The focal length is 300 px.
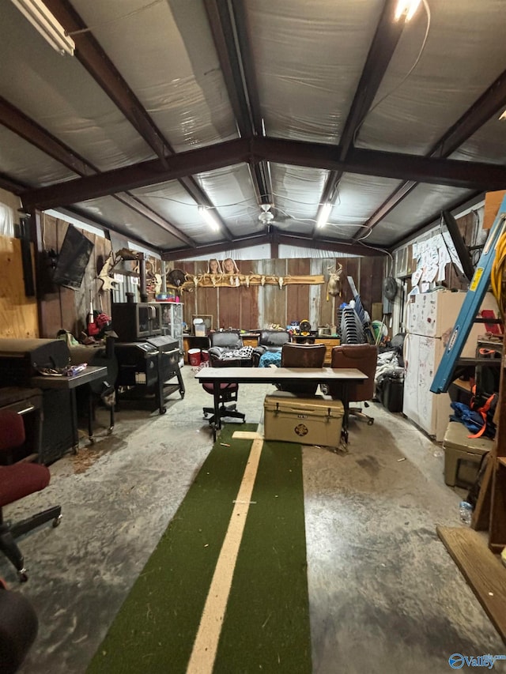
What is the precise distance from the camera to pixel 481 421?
2547 mm

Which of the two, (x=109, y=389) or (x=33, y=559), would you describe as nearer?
(x=33, y=559)

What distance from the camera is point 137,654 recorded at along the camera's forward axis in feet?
4.22

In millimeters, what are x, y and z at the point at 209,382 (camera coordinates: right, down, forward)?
(-482, 504, 3354)

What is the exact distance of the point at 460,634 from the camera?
1383 mm

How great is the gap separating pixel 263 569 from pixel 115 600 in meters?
0.78

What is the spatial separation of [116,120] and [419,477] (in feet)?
14.3

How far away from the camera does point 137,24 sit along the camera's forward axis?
2016mm

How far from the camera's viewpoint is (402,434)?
3.50 meters

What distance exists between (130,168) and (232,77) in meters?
1.84

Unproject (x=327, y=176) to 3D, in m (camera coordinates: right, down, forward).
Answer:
(1.06, -2.28, 4.27)

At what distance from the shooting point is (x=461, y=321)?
2.36 meters

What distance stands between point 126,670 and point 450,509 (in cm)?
221

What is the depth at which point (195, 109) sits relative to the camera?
9.82 ft

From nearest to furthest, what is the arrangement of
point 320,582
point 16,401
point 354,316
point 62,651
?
point 62,651 < point 320,582 < point 16,401 < point 354,316

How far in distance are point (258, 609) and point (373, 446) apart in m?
2.17

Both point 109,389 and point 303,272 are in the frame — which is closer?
point 109,389

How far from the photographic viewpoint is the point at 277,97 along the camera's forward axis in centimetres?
288

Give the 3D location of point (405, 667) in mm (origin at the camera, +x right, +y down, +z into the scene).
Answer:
(640, 1383, 1256)

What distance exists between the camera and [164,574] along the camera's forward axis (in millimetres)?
1671

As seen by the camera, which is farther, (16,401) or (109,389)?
(109,389)

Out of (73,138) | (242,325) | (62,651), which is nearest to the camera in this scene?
(62,651)

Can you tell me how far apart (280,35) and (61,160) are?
251 centimetres
